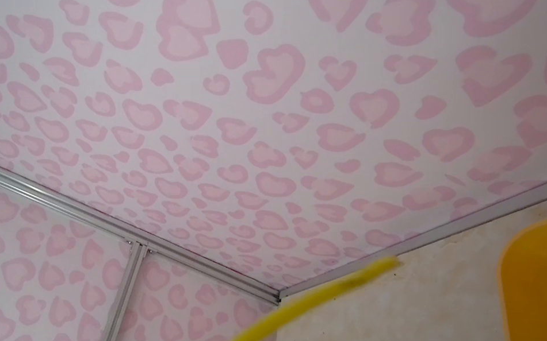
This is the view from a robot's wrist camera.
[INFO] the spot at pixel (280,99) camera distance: 22 inches
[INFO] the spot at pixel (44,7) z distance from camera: 19 inches
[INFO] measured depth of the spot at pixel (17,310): 29 inches
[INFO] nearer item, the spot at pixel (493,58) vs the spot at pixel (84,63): the spot at pixel (493,58)
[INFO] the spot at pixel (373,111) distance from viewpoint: 22 inches
